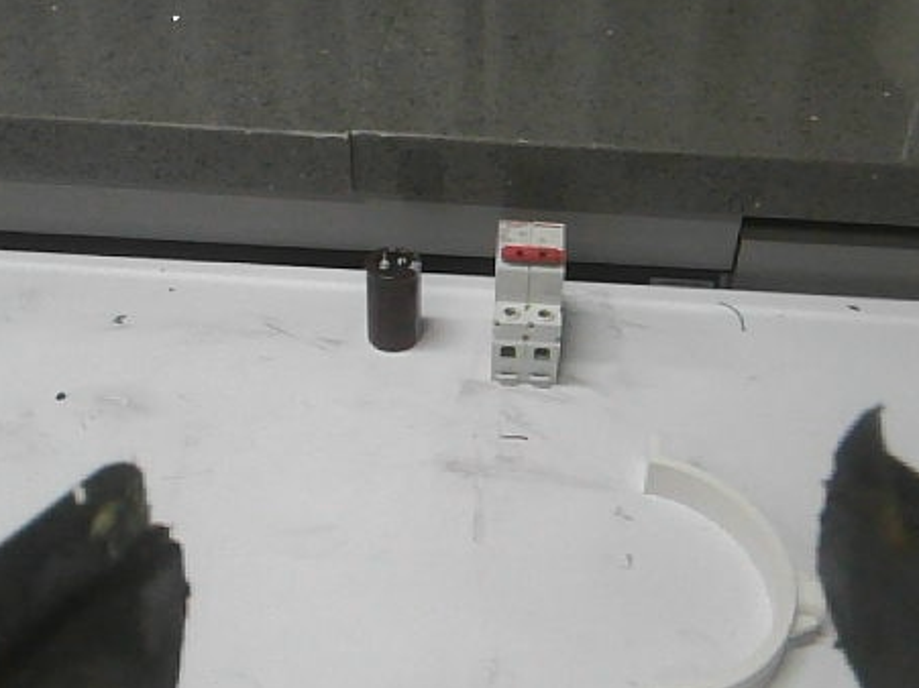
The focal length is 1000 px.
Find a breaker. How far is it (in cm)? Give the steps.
Position in the image: (530, 247)
Edges: (525, 381), (532, 222)
Size in the image = sqrt((532 - 525)^2 + (381 - 222)^2) = 159 px
True size: about 8.4 cm
Depth = focal length * true size / size in the image = 1000 * 8.4 / 159 = 52.8 cm
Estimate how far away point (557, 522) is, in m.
0.459
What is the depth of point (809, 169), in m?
0.550
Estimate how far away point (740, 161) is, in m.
0.551
